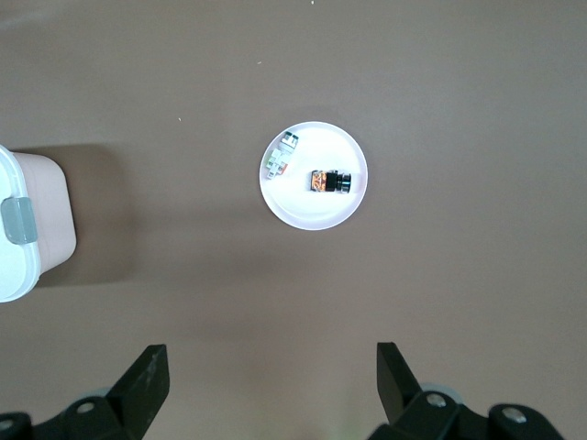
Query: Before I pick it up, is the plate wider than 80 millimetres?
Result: Yes.
